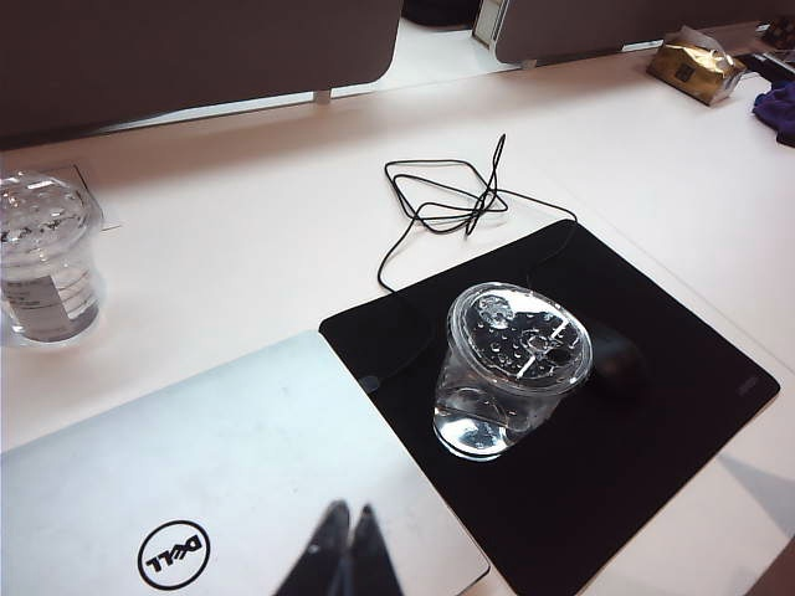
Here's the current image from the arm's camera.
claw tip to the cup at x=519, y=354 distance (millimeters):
277
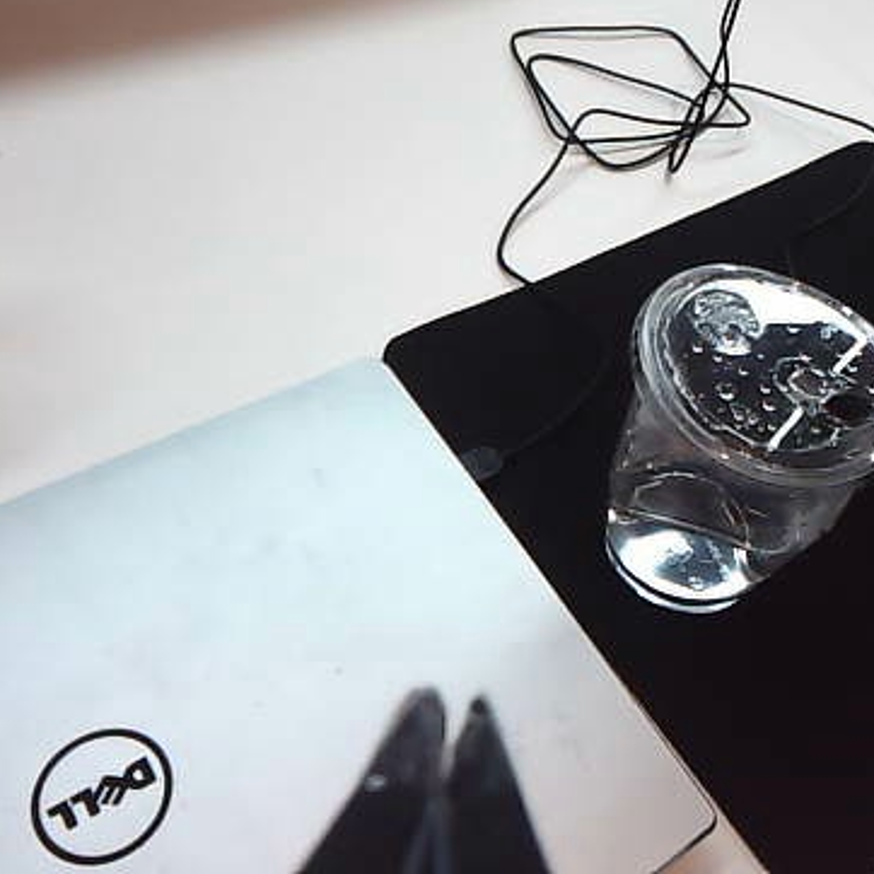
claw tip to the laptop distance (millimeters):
313
